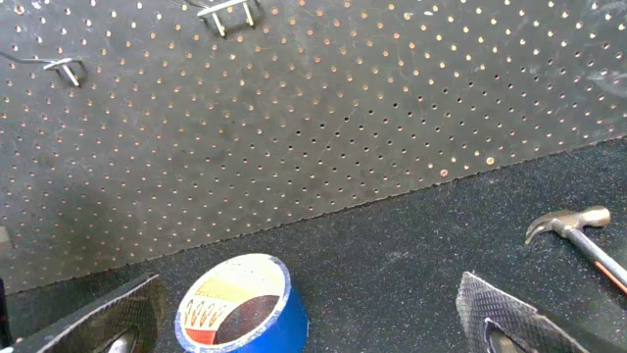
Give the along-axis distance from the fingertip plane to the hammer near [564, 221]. 0.138 meters
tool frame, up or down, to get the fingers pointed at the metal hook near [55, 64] up
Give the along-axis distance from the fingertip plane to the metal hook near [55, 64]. 0.243 meters
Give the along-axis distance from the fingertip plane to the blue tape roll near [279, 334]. 0.068 meters
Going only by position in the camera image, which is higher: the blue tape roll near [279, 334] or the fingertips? the fingertips
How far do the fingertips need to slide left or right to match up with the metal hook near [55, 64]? left by 0.250 meters
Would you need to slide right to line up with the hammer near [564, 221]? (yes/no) yes
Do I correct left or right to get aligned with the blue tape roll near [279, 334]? left
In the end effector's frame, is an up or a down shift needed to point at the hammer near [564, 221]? down
